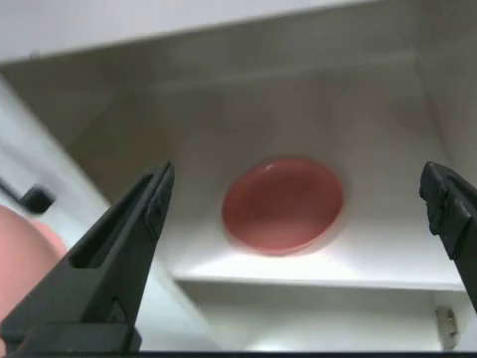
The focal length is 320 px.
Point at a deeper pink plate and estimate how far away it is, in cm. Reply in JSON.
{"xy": [283, 199], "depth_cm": 43.9}
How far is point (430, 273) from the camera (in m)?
0.347
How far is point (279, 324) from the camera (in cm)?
61.4
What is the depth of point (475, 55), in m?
0.342
